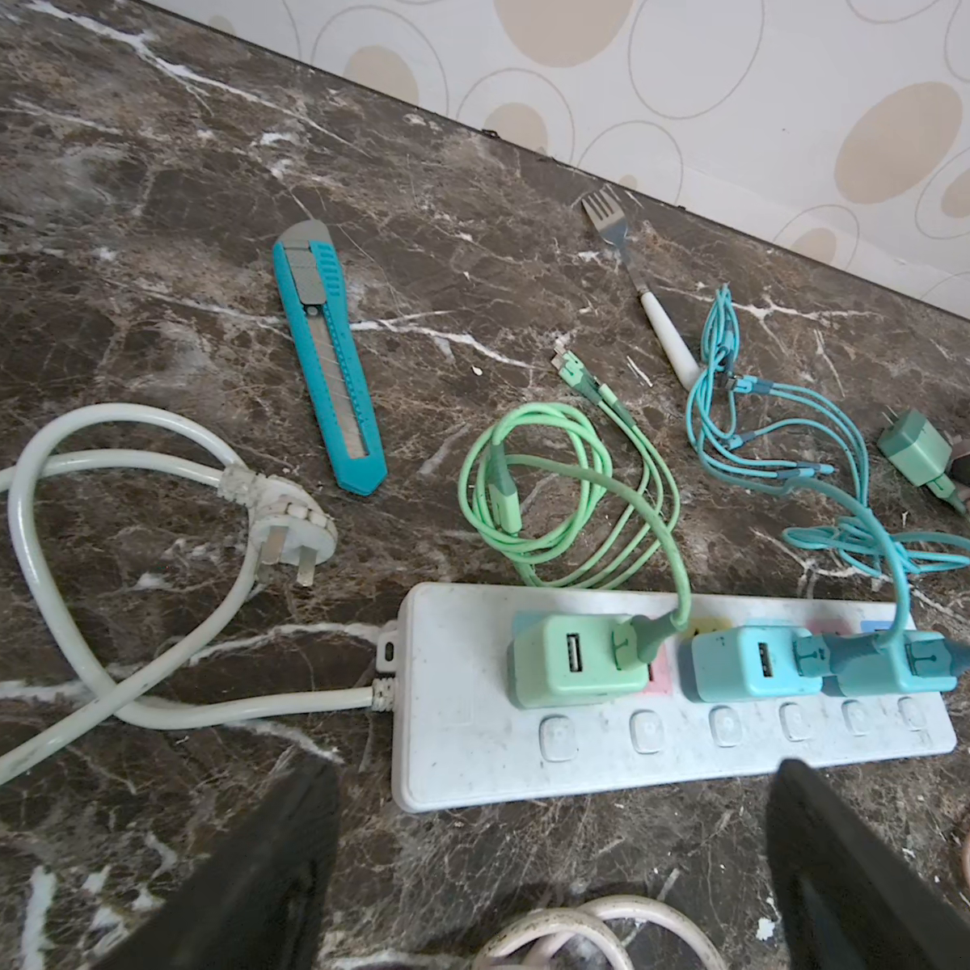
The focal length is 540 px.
(1) Sideways and up-down adjustment to point the claw at the fork at <630, 259>? In mm, please.
Solution: 70 to the right, 45 up
(2) how far is the fork at <630, 259> in front of gripper along the direction its pointing
In mm, please. Number only.
Solution: 395
(3) How far across, left or right, is the white power strip at <663, 740> from the jaws? In mm, please.
Solution: 51 to the right
